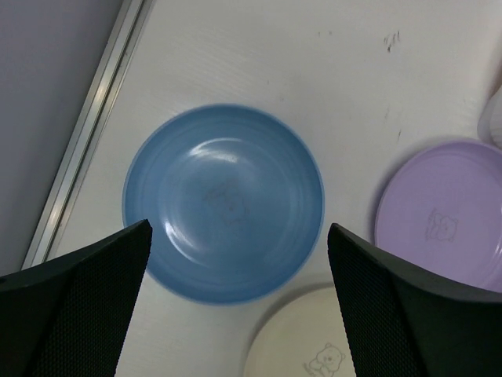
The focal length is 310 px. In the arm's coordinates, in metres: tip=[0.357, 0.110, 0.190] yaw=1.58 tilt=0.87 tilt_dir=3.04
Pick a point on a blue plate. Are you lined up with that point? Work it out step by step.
Blue plate: at (223, 200)
Going straight down, the gripper lands at: (224, 204)
Offset right in the picture ≈ -0.001 m
Offset up in the picture ≈ 0.003 m
Picture right, in the arm's axes = (cos(yaw), sin(yaw)) = (cos(1.58), sin(1.58)) = (-0.009, 1.000)
Picture up, in the arm's axes = (-sin(yaw), cos(yaw)) = (-1.000, -0.009)
Move = offset right × picture right + offset up × picture up = -0.001 × (-0.009, 1.000) + 0.003 × (-1.000, -0.009) = (-0.003, -0.001) m
Target = tip + move = (0.357, 0.110) + (-0.003, -0.001) = (0.354, 0.109) m
Distance to move = √((-0.003)² + (-0.001)²) = 0.003 m
Lined up (within 0.02 m)? 0.003 < 0.02, so yes
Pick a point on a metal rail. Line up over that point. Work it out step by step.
Metal rail: at (95, 126)
Going straight down, the gripper lands at: (224, 204)
Offset right in the picture ≈ -0.135 m
Offset up in the picture ≈ 0.079 m
Picture right, in the arm's axes = (cos(yaw), sin(yaw)) = (cos(1.58), sin(1.58)) = (-0.009, 1.000)
Picture up, in the arm's axes = (-sin(yaw), cos(yaw)) = (-1.000, -0.009)
Move = offset right × picture right + offset up × picture up = -0.135 × (-0.009, 1.000) + 0.079 × (-1.000, -0.009) = (-0.078, -0.136) m
Target = tip + move = (0.357, 0.110) + (-0.078, -0.136) = (0.279, -0.026) m
Distance to move = √((-0.078)² + (-0.136)²) = 0.157 m
Already lined up (within 0.02 m)? 0.157 ≥ 0.02, so no
